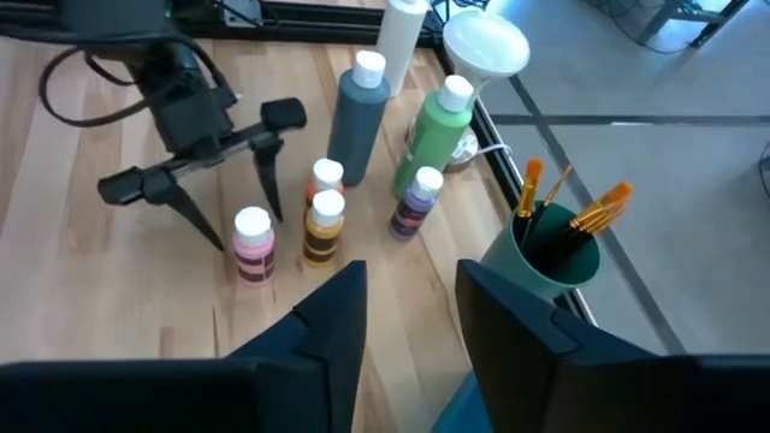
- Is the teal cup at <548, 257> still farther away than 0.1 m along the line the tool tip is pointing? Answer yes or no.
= Yes.
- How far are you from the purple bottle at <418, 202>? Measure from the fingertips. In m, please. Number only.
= 0.280
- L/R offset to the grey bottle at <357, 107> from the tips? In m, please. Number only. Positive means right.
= -0.034
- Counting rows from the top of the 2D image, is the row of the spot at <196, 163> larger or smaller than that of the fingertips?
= Smaller.
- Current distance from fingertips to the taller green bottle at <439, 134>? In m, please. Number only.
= 0.289
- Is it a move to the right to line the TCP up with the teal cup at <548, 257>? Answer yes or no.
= Yes.
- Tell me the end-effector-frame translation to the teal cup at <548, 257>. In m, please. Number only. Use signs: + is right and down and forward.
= 0.149, 0.117, 0.243
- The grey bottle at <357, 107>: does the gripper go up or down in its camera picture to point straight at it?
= up
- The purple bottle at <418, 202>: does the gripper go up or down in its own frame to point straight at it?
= down
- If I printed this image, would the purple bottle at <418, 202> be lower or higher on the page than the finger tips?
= Higher.
